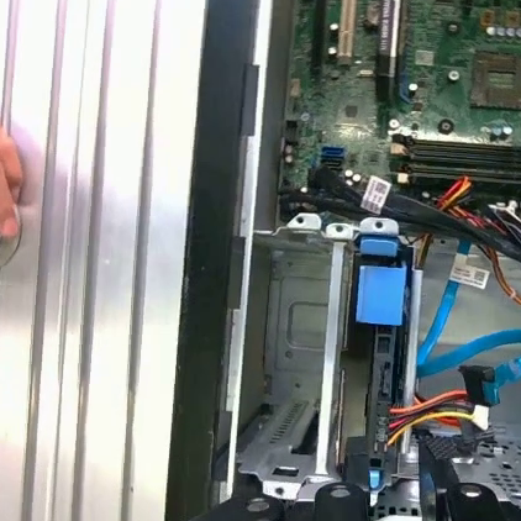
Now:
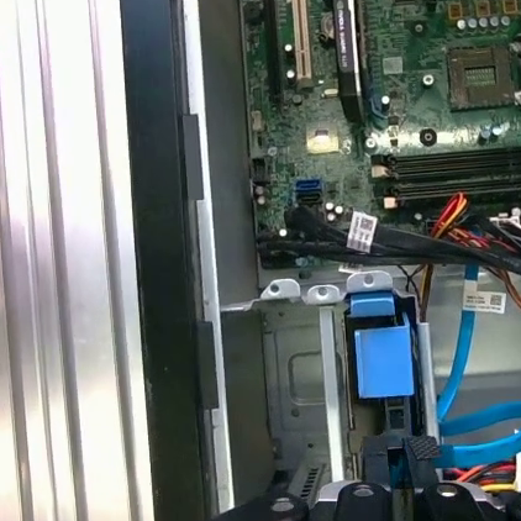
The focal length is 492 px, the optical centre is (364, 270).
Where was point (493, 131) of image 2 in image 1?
[504, 130]
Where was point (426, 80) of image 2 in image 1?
[452, 76]
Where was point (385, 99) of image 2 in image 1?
[413, 86]
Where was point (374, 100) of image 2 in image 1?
[403, 86]
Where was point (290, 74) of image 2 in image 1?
[332, 51]
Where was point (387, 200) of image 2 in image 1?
[400, 175]
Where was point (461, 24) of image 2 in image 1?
[490, 30]
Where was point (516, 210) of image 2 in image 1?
[513, 202]
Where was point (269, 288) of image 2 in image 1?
[295, 219]
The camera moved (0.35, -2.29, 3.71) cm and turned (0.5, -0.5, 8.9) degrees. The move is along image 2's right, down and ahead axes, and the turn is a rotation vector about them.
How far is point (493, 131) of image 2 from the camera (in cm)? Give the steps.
In image 1: (504, 130)
Lens distortion: small
Without the rotation = (504, 130) rotated by (-0.5, 0.5, -8.9) degrees = (485, 114)
Disparity in y = 114 - 131 = -17 px
Pixels from centre = 114 - 270 = -156 px
Depth = (focal length · move down - pixels from centre · move ahead) / disparity = (492 · (-2.29) - (-156) · 3.71) / (-17) = (-1126.68 - (-578.76)) / (-17) = -547.92 / (-17) = 32.2 cm
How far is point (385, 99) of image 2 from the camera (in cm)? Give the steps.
In image 1: (413, 86)
Lens distortion: small
Without the rotation = (413, 86) rotated by (-0.5, 0.5, -8.9) degrees = (388, 85)
Disparity in y = 85 - 99 = -14 px
Pixels from centre = 85 - 270 = -185 px
Depth = (focal length · move down - pixels from centre · move ahead) / disparity = (492 · (-2.29) - (-185) · 3.71) / (-14) = (-1126.68 - (-686.35)) / (-14) = -440.33 / (-14) = 31.5 cm
